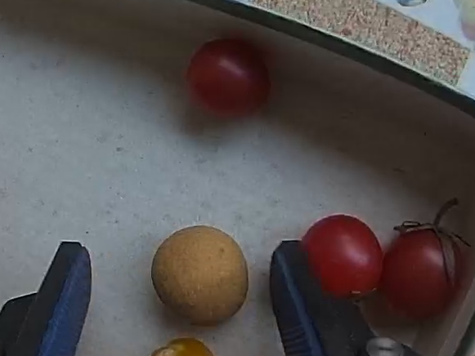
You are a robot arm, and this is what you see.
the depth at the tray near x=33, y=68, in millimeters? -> I'd say 159 millimeters.
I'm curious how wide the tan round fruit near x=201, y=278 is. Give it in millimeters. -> 24 millimeters
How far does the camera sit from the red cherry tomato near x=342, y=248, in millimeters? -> 112 millimeters from the camera.
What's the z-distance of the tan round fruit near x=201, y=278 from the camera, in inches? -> Estimated at 4.6 inches.
